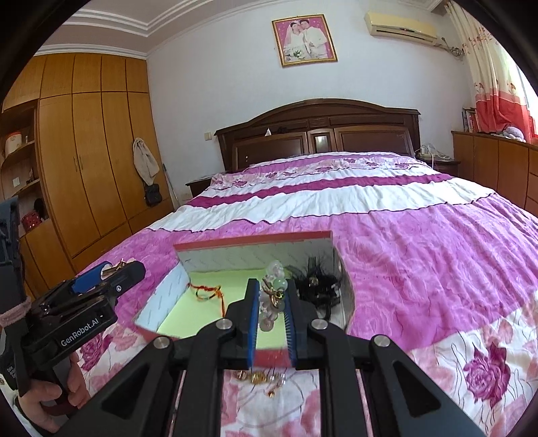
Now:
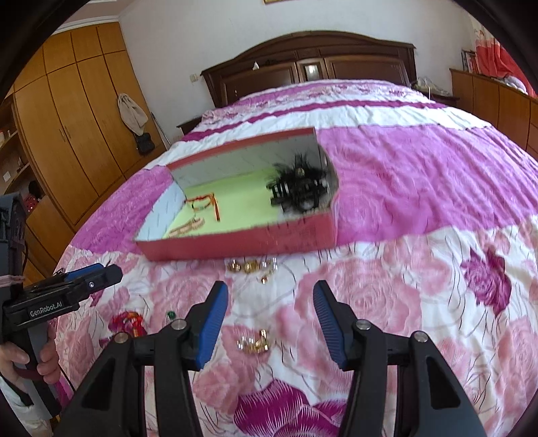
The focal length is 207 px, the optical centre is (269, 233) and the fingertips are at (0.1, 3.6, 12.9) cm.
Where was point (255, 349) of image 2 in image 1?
out of view
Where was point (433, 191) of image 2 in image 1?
[443, 292]
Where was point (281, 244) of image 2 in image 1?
[290, 359]
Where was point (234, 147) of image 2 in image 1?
[245, 241]
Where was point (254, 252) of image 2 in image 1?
[262, 364]
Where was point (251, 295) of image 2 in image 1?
[257, 407]
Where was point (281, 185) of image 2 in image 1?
[293, 290]
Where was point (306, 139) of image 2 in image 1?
[321, 242]
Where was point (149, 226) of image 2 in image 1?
[151, 308]
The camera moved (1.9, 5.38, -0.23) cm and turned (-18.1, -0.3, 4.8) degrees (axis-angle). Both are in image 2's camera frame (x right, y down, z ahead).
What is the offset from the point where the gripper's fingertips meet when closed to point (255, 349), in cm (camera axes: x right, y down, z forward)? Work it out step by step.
In image 1: out of view, so can't triangulate
Depth ≈ 15.2 cm
Right of the camera ≈ -1.2 cm
Down from the camera ≈ 9.5 cm
From the fingertips = (right, down, depth) − fingertips = (-1.2, 9.5, 15.2) − (0.1, 3.6, 12.9) = (-1.3, 5.9, 2.3) cm
Would the fingertips close on that exact spot? no
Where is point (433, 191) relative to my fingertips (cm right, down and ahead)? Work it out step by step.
In image 1: (443, 292)
Lens distortion: too large to triangulate
Depth ≈ 20.8 cm
Right of the camera ≈ 21.9 cm
Down from the camera ≈ -5.6 cm
From the fingertips = (right, down, depth) − fingertips = (21.9, -5.6, 20.8) − (0.1, 3.6, 12.9) = (21.8, -9.2, 7.9) cm
Would the fingertips close on that exact spot? no
